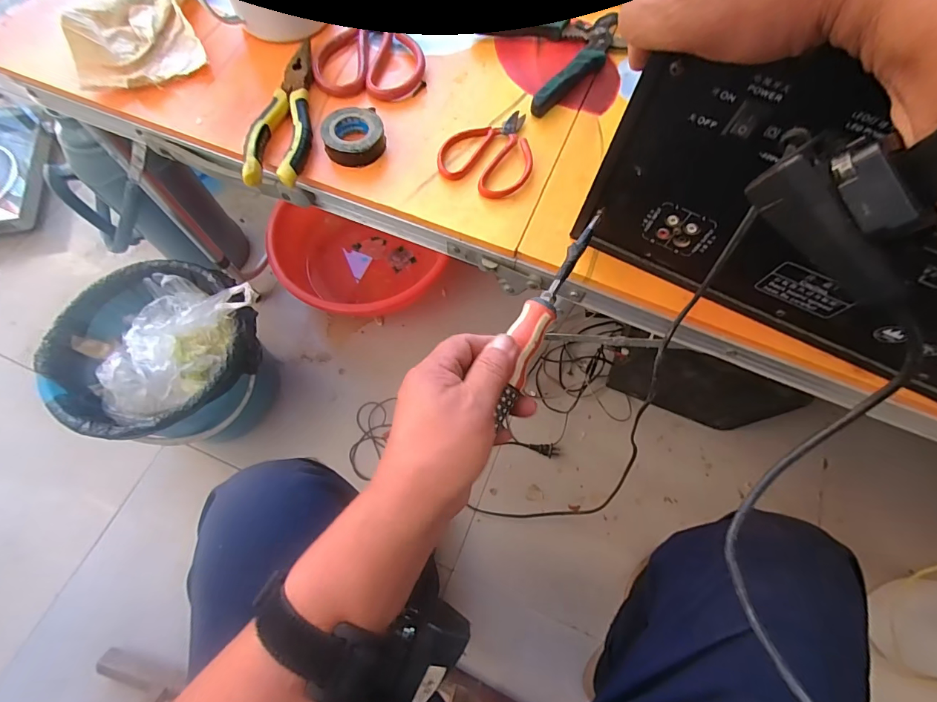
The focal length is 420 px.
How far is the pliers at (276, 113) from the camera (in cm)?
38.5
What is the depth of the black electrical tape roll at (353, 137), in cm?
37.5
